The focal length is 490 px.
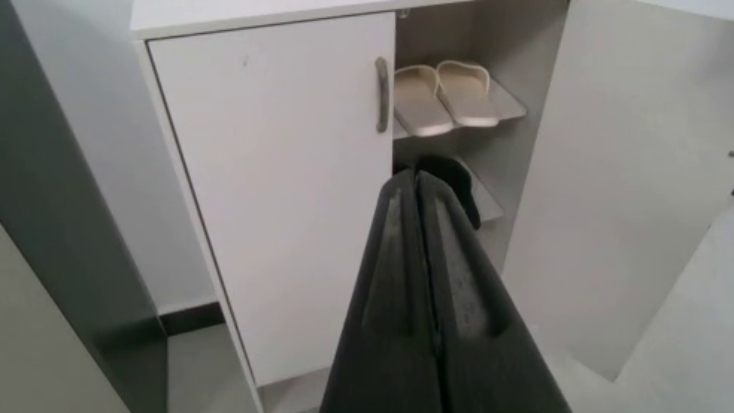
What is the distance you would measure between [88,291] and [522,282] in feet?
2.242

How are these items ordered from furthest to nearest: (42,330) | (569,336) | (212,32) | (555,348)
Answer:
(555,348)
(569,336)
(42,330)
(212,32)

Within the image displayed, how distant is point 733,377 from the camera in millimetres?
1005

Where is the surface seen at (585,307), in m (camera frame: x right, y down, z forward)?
(0.352, 0.164, 0.775)

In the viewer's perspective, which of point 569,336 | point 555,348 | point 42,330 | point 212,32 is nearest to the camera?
point 212,32

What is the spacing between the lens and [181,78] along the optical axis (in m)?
0.481

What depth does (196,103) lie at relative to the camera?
50.0cm

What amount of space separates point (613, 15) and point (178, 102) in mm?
491

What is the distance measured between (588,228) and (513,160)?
0.156 meters

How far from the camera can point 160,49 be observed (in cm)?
45.9

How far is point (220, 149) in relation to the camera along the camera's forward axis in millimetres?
540

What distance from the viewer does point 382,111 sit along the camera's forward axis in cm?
56.9

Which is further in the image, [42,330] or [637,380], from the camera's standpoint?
[637,380]

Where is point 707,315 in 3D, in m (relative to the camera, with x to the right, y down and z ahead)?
(0.791, 0.253, 1.105)

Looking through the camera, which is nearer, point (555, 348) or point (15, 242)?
point (15, 242)

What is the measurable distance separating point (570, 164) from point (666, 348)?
2.086 feet

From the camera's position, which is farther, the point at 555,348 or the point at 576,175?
the point at 555,348

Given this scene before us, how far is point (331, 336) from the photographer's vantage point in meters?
0.811

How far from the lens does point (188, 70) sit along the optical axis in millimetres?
479

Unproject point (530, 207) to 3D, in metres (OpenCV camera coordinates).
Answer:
(0.257, 0.002, 0.761)

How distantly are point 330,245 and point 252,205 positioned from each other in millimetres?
133

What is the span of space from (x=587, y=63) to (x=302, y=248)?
43.9 cm

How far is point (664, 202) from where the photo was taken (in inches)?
23.92
